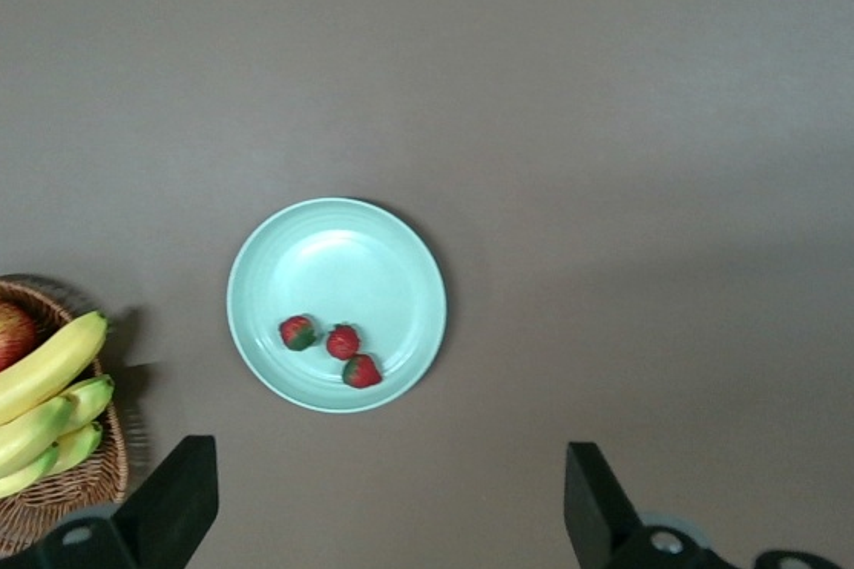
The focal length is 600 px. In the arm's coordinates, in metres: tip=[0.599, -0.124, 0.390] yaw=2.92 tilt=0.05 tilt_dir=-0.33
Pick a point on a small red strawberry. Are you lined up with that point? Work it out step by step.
Small red strawberry: at (296, 332)
Where the gripper would land: (439, 285)
Offset right in the picture ≈ -0.129 m
Offset up in the picture ≈ -0.040 m
Picture right, in the arm's axes = (cos(yaw), sin(yaw)) = (cos(2.92), sin(2.92)) = (-0.976, 0.220)
Picture up, in the arm's axes = (-sin(yaw), cos(yaw)) = (-0.220, -0.976)
Move = offset right × picture right + offset up × picture up = -0.129 × (-0.976, 0.220) + (-0.040) × (-0.220, -0.976) = (0.135, 0.011) m
New position = tip + move = (0.599, -0.124) + (0.135, 0.011) = (0.734, -0.113) m
Distance to move = √(0.135² + 0.011²) = 0.135 m
Lined up (within 0.02 m)? 0.135 ≥ 0.02, so no
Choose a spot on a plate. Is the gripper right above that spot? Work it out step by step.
Plate: at (338, 259)
Where the gripper would land: (439, 285)
Offset right in the picture ≈ -0.094 m
Offset up in the picture ≈ 0.022 m
Picture right, in the arm's axes = (cos(yaw), sin(yaw)) = (cos(2.92), sin(2.92)) = (-0.976, 0.220)
Picture up, in the arm's axes = (-sin(yaw), cos(yaw)) = (-0.220, -0.976)
Move = offset right × picture right + offset up × picture up = -0.094 × (-0.976, 0.220) + 0.022 × (-0.220, -0.976) = (0.087, -0.042) m
New position = tip + move = (0.599, -0.124) + (0.087, -0.042) = (0.686, -0.166) m
Distance to move = √(0.087² + (-0.042)²) = 0.097 m
Lined up (within 0.02 m)? 0.097 ≥ 0.02, so no
